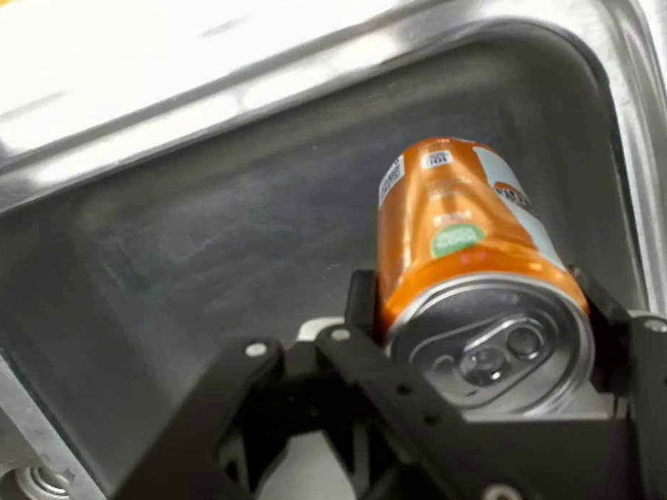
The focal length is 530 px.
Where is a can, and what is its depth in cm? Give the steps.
Location: (482, 315)
Opposite edges: (378, 276), (572, 276)
Span in the image = 572 - 378 = 194 px
Actual span ≈ 5.3 cm
Distance = focal length · actual span / span in the image = 530 · 5.3 / 194 = 14.5 cm
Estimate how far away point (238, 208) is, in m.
0.405
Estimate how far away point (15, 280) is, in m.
0.325
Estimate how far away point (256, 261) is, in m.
0.423
